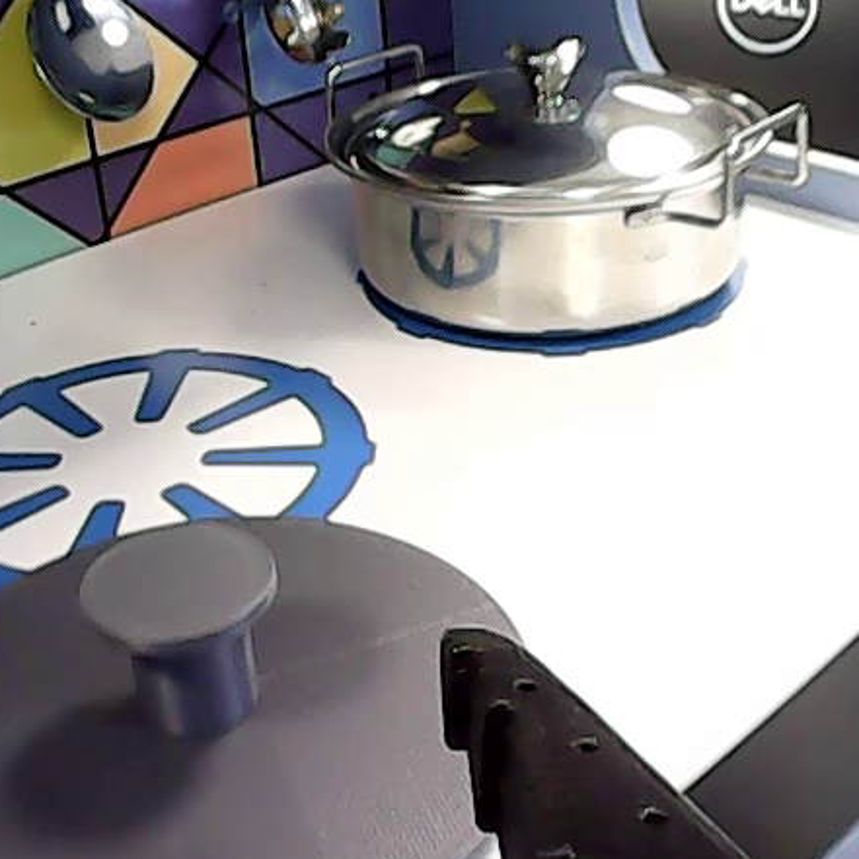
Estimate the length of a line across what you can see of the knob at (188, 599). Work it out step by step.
Actual size ≈ 2.9 cm
Endpoints: (144, 534), (256, 698)
Apparent size = √((256 − 144)² + (698 − 534)²) = 199 px
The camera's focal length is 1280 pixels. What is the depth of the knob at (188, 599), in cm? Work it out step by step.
Distance from the camera = focal length × actual size ÷ apparent size = 1280 × 2.9 ÷ 199 = 18.7 cm
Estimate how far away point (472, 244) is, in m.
0.28
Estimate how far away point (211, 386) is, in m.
0.29
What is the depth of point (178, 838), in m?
0.17
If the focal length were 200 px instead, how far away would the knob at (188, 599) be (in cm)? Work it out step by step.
Distance from the camera = focal length × actual size ÷ apparent size = 200 × 2.9 ÷ 199 = 2.9 cm
